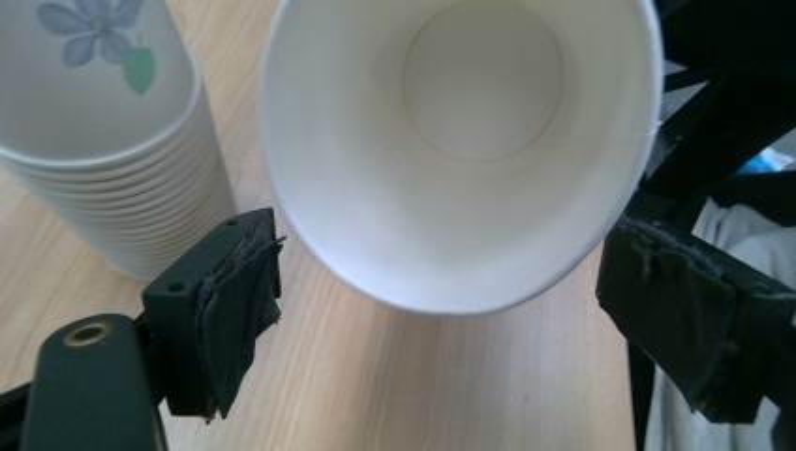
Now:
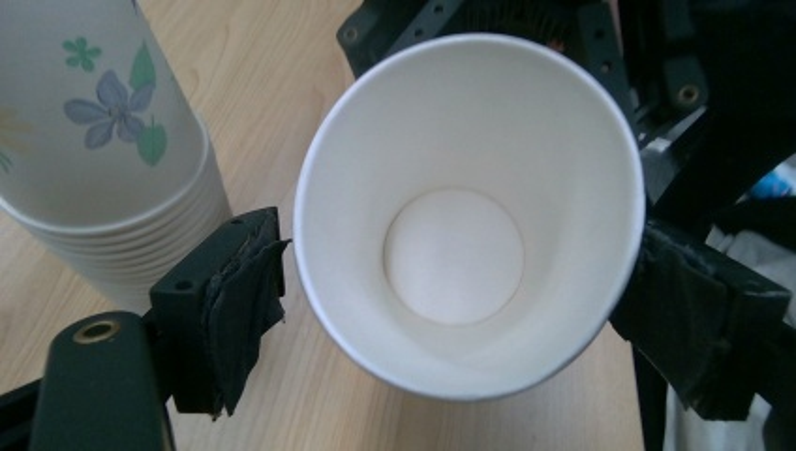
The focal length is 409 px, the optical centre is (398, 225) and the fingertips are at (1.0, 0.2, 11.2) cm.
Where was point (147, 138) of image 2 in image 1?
[134, 61]
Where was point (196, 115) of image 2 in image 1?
[188, 50]
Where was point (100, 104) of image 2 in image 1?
[80, 13]
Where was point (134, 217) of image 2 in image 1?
[118, 151]
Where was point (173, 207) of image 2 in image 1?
[162, 145]
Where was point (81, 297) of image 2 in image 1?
[63, 245]
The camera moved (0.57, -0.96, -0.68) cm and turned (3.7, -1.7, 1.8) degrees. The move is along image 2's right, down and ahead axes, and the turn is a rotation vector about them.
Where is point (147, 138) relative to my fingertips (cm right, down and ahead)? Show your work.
Same point in image 1: (134, 61)
Lens distortion: small
Without the rotation = (134, 61) rotated by (-3.7, 1.7, -1.8) degrees = (152, 101)
Disparity in y = 101 - 138 = -37 px
Pixels from centre = 101 - 225 = -124 px
Depth = (focal length · move down - pixels from centre · move ahead) / disparity = (409 · (-0.96) - (-124) · (-0.68)) / (-37) = (-392.64 - 84.32) / (-37) = -476.96 / (-37) = 12.9 cm
Right of the camera = (x - centre x) · depth / focal length = (147 - 398) · 12.9 / 409 = -7.9 cm
Down from the camera = (y - centre y) · depth / focal length = (138 - 225) · 12.9 / 409 = -2.7 cm
Offset = (right, down, depth) - fingertips = (-7.9, -2.7, 12.9) - (1.0, 0.2, 11.2) = (-8.9, -2.9, 1.7) cm
Would the fingertips close on that exact spot? no
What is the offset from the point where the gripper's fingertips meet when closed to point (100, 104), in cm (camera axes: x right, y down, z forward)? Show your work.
Same point in image 1: (80, 13)
Lens distortion: small
Without the rotation = (80, 13) rotated by (-3.7, 1.7, -1.8) degrees = (102, 59)
Disparity in y = 59 - 104 = -45 px
Pixels from centre = 59 - 225 = -166 px
Depth = (focal length · move down - pixels from centre · move ahead) / disparity = (409 · (-0.96) - (-166) · (-0.68)) / (-45) = (-392.64 - 112.88) / (-45) = -505.52 / (-45) = 11.2 cm
Right of the camera = (x - centre x) · depth / focal length = (100 - 398) · 11.2 / 409 = -8.2 cm
Down from the camera = (y - centre y) · depth / focal length = (104 - 225) · 11.2 / 409 = -3.3 cm
Offset = (right, down, depth) - fingertips = (-8.2, -3.3, 11.2) - (1.0, 0.2, 11.2) = (-9.2, -3.5, 0.0) cm
Would the fingertips close on that exact spot? no
